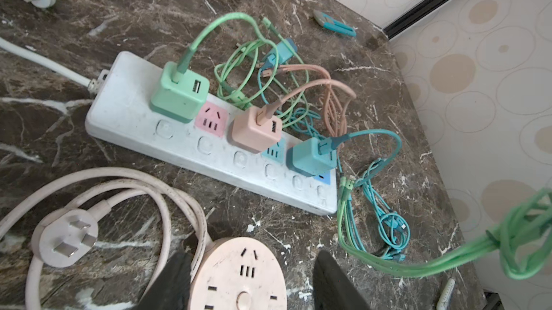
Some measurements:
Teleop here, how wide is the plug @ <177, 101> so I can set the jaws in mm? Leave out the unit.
38
